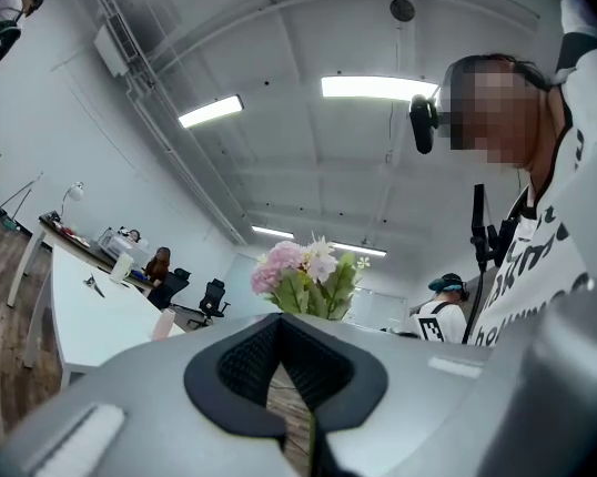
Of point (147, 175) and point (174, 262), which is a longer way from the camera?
point (174, 262)
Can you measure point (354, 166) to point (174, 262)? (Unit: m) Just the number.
4.43
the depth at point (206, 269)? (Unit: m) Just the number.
4.39
